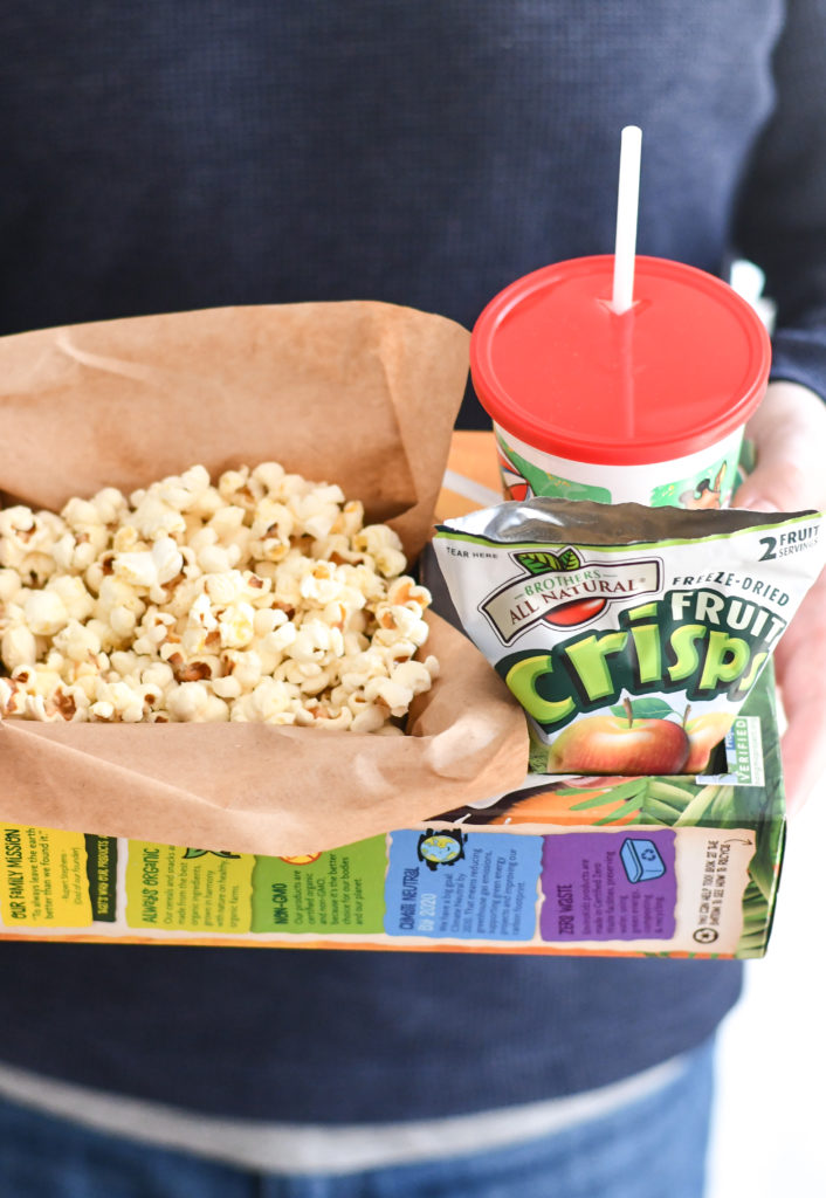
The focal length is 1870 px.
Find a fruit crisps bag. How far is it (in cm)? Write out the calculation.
Pixel: (628, 620)
Endpoints: (463, 620), (793, 613)
Span in the image = sqrt((793 - 463)^2 + (620 - 613)^2) = 330 px
Actual span ≈ 10.4 cm
Depth = focal length * actual span / span in the image = 1870 * 10.4 / 330 = 58.9 cm
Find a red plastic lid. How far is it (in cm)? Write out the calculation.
Pixel: (619, 362)
Endpoints: (470, 359), (770, 362)
Span in the image = sqrt((770 - 470)^2 + (362 - 359)^2) = 300 px
Actual span ≈ 9.9 cm
Depth = focal length * actual span / span in the image = 1870 * 9.9 / 300 = 61.7 cm
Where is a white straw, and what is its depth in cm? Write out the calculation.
Pixel: (626, 218)
Endpoints: (621, 311), (631, 125)
Span in the image = sqrt((631 - 621)^2 + (311 - 125)^2) = 186 px
Actual span ≈ 6.0 cm
Depth = focal length * actual span / span in the image = 1870 * 6.0 / 186 = 60.3 cm
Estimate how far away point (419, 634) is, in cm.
63.4
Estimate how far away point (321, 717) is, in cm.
62.4
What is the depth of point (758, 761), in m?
0.613
